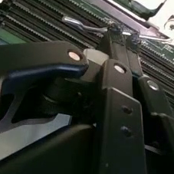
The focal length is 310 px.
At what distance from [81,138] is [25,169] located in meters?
0.02

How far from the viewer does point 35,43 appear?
0.354 ft

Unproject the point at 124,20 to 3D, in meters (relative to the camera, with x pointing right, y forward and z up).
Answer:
(0.023, 0.180, 0.040)

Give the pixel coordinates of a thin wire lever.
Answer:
[83, 25]

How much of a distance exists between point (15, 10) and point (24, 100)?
0.286 ft

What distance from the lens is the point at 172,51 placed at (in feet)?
0.63

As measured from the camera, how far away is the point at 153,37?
0.18 m

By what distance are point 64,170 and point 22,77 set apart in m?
0.03

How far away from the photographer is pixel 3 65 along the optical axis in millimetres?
90

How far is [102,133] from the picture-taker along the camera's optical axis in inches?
3.12

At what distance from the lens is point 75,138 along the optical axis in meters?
0.08

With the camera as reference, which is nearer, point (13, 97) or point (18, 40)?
point (13, 97)

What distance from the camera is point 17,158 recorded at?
70 mm

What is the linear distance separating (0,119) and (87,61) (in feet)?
0.13

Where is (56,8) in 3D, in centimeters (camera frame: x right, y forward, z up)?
(-1.8, 17.7, 4.6)

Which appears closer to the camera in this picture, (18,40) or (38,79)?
(38,79)

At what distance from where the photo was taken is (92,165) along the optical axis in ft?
0.24
